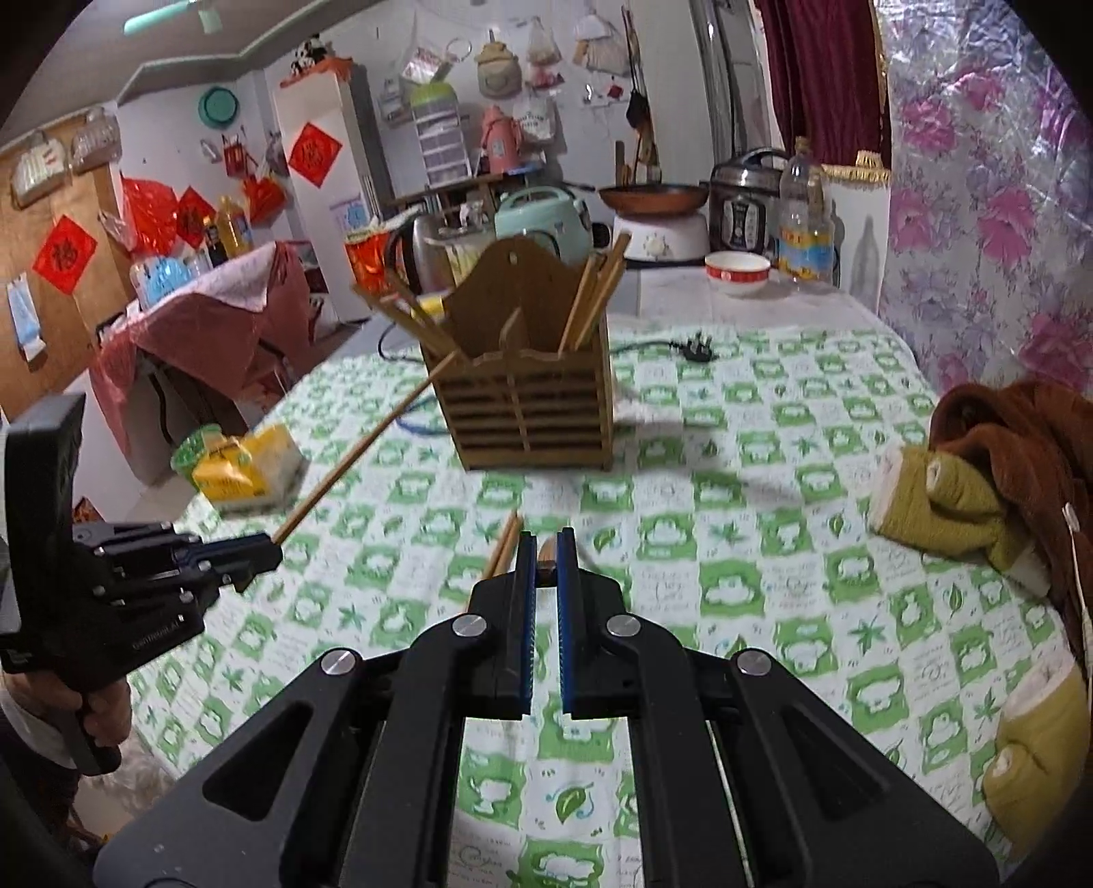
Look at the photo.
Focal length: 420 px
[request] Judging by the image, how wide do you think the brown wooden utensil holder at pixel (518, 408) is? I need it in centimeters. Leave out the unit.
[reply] 14.6
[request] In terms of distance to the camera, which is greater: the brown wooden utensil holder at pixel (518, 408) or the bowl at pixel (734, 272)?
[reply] bowl
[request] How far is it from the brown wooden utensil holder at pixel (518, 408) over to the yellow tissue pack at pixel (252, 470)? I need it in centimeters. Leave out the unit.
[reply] 30.0
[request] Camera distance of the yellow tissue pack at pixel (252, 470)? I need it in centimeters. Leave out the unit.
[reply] 37.1
